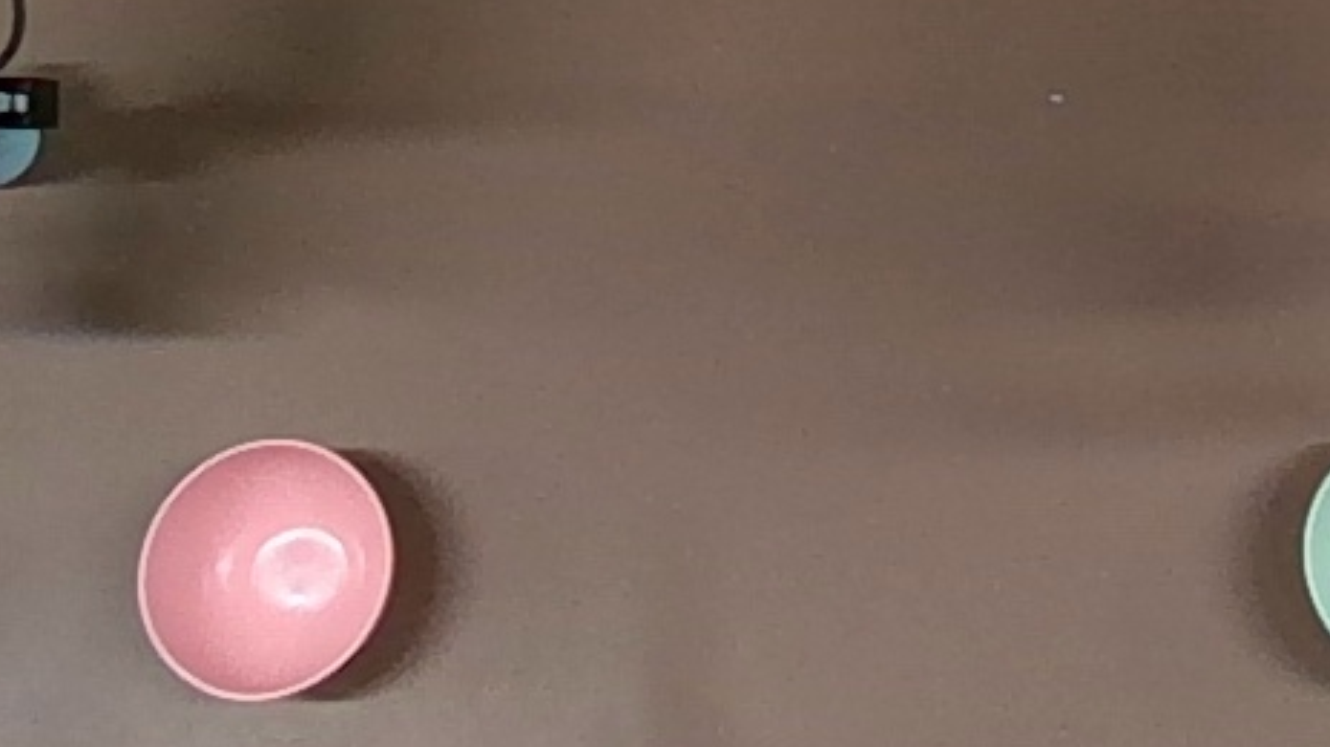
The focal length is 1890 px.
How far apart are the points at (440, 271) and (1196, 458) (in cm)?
44.5
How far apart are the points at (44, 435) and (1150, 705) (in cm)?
63.6
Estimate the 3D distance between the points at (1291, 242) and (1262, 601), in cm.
20.4
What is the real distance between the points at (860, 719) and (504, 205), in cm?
35.7
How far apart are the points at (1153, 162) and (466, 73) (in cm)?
41.4
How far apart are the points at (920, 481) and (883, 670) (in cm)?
10.3
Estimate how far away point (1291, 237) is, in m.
1.094
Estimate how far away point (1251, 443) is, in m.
1.051
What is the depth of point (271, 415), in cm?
106.9
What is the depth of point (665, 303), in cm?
108.9
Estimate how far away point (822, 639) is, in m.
1.022
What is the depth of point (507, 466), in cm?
106.0
